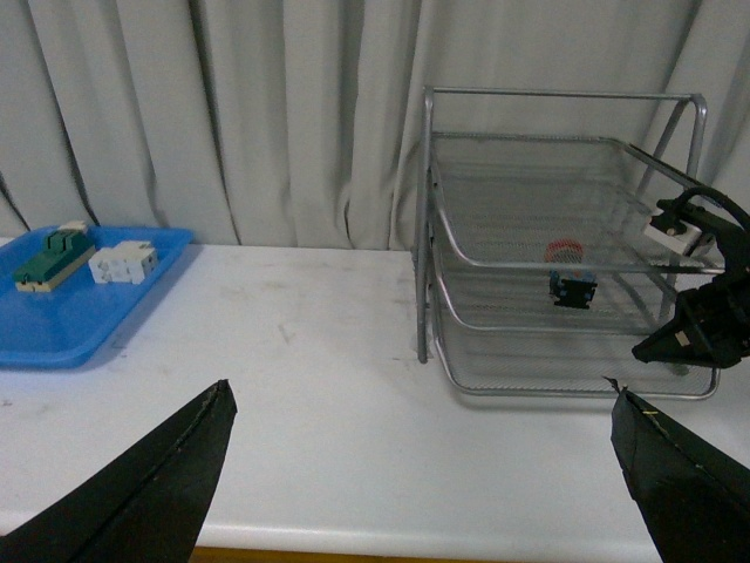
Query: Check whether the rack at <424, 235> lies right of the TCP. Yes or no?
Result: yes
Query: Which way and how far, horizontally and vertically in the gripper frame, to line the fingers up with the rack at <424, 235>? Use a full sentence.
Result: It's 44 millimeters to the right and 130 millimeters down in the gripper's frame.
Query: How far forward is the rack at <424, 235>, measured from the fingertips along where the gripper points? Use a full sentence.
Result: The approach-axis offset between the TCP and the rack at <424, 235> is 380 millimeters.
